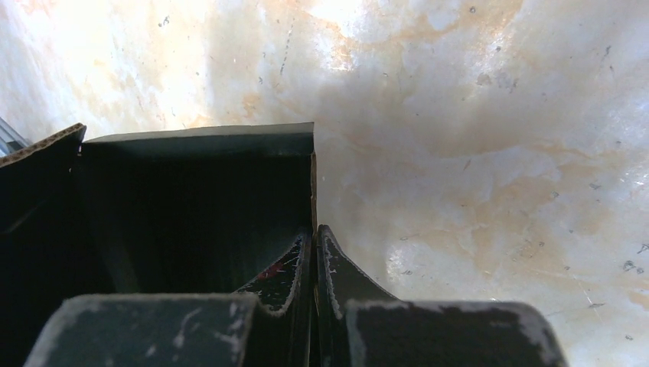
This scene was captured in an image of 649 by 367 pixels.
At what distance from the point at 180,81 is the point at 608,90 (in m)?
0.194

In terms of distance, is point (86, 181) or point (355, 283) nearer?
point (355, 283)

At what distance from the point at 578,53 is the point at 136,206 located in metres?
0.164

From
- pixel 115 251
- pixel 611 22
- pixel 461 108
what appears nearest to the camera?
pixel 611 22

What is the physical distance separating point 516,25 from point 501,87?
0.017 m

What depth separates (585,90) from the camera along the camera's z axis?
0.089m

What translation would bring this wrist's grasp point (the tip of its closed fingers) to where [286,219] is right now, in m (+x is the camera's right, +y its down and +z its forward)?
(-0.014, -0.005, 0.007)

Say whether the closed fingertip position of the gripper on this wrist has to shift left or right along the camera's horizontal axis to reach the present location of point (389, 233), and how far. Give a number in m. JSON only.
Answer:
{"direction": "right", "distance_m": 0.032}

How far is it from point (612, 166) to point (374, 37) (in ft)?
0.272

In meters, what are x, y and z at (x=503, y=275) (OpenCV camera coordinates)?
(0.067, 0.034, 0.122)

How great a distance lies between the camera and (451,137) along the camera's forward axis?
11.5cm

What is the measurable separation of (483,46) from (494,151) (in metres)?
0.033

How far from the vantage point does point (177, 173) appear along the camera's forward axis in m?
0.142

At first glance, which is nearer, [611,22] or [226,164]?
[611,22]

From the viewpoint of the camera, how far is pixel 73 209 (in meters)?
0.119

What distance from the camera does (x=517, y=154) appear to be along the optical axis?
10.5cm

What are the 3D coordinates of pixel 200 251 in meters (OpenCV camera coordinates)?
(-0.061, 0.032, 0.162)

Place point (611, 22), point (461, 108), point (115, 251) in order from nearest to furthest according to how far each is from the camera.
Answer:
1. point (611, 22)
2. point (461, 108)
3. point (115, 251)

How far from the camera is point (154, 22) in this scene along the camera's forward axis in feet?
0.608

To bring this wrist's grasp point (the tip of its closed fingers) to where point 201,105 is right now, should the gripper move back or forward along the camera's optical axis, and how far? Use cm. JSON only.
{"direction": "forward", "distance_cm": 3.9}

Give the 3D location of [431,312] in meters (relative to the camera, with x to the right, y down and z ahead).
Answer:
(0.011, 0.013, 0.033)

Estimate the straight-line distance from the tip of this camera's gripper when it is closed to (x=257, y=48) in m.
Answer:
0.087

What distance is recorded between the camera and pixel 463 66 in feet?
0.343

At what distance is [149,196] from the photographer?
0.143 metres

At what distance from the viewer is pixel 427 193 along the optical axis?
128 millimetres

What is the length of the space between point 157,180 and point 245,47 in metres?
0.073

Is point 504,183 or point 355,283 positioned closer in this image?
point 355,283
